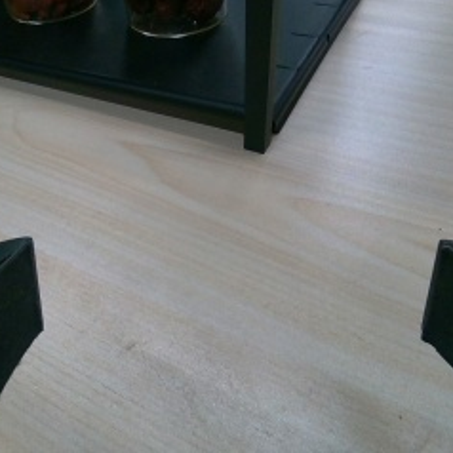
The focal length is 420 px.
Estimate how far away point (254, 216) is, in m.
0.164
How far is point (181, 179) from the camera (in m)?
0.181
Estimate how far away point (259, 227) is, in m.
0.160
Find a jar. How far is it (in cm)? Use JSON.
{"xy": [166, 16], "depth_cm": 24.2}
